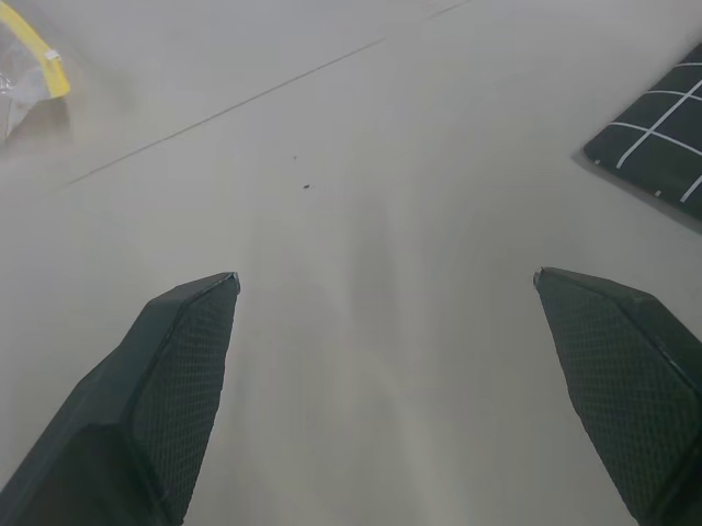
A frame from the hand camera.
Operator: Estimate the real-world distance between pixel <171, 343> and pixel <58, 107>. Give it in cm.
Robot: 29.9
Operator: Tell me which of pixel <193, 411> and pixel <271, 103> is more distant from the lens.
Robot: pixel <271, 103>
Operator: Pixel <171, 343> is it farther from camera than pixel <363, 313>? Answer yes or no.
Robot: No
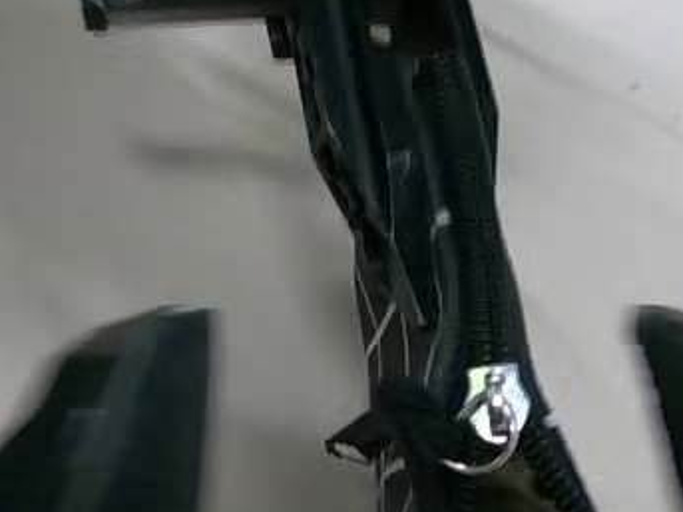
Operator: Estimate the real-world distance between pixel <66, 405> and pixel <196, 148>. Give it in cm.
Robot: 19.4
Operator: Tell me which of pixel <196, 148> and pixel <104, 449> is more distant from the lens.
Robot: pixel <196, 148>
Operator: Pixel <214, 74> is it farther from camera than pixel <66, 405>? Answer yes or no.
Robot: Yes
